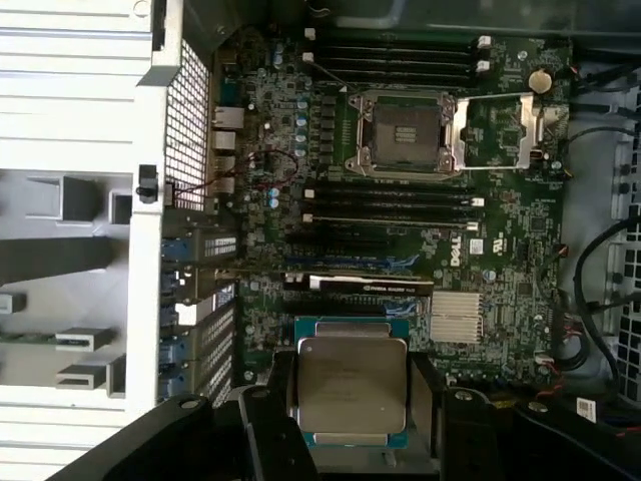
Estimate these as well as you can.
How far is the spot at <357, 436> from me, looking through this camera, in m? About 0.157 metres from the camera.
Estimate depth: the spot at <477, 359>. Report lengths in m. About 0.355 metres from the camera.
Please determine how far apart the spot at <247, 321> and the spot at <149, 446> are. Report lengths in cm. About 27.4 centimetres apart.
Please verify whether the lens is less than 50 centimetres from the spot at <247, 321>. Yes
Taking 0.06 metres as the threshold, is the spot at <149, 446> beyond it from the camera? Yes
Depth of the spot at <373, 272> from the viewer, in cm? 29.5 centimetres or so.
